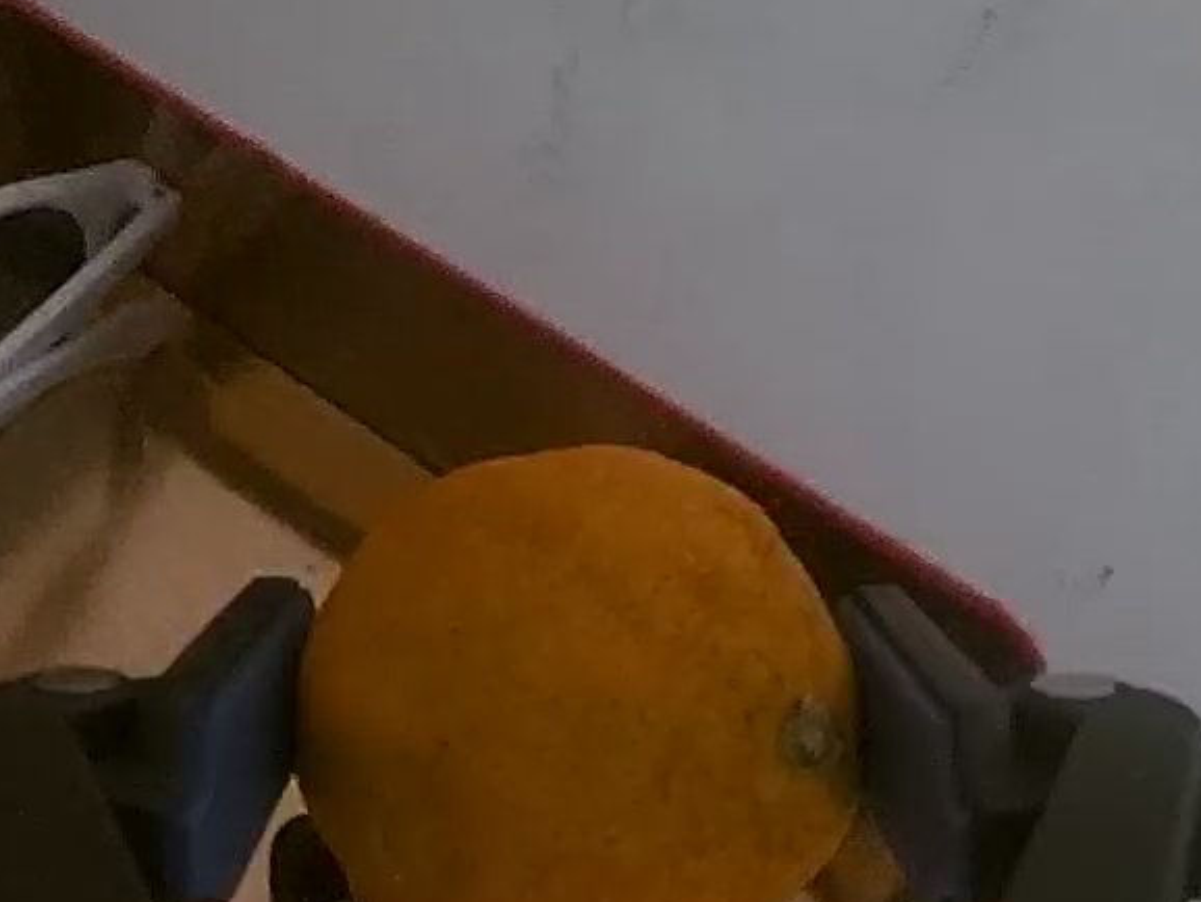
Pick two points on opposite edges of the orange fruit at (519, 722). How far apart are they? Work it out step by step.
Actual size ≈ 4.5 cm
Opposite edges: (298, 722), (855, 722)
Apparent size = 855 - 298 = 557 px
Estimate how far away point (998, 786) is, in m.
0.097
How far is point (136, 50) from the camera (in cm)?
29.4
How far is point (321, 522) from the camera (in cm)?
23.4
